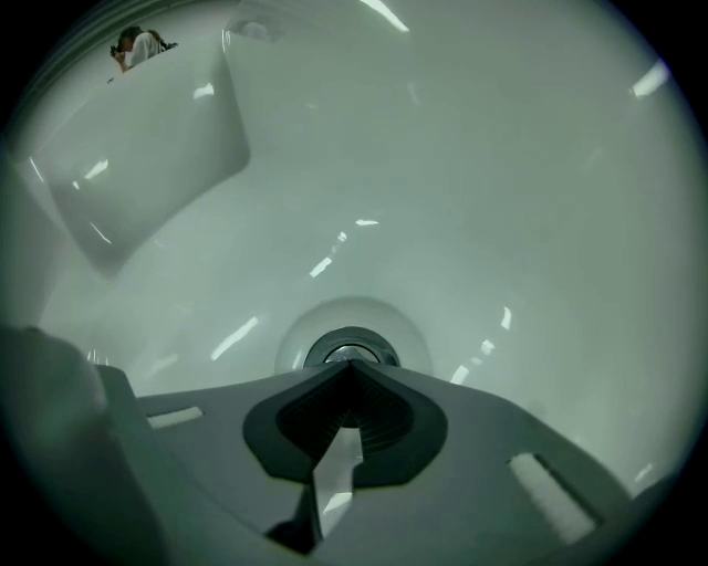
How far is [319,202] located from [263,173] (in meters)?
0.164

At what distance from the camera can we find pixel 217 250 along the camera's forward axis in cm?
31.6

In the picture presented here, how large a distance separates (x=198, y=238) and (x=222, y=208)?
0.092 metres

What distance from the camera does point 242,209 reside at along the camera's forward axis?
331 millimetres

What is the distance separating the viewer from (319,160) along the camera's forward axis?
30.9 cm

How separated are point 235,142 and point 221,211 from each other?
18.7 cm

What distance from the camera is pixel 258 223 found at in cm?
33.4

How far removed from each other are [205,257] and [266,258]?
6.00 inches

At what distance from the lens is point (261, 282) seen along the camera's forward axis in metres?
0.332

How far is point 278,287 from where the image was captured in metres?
0.337

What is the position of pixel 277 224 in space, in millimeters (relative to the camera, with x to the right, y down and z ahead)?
(-162, -122, 333)

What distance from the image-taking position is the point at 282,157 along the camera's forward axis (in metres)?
0.310

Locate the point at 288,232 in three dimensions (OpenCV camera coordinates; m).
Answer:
(-0.135, -0.103, 0.331)

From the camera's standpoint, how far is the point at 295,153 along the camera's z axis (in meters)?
0.308
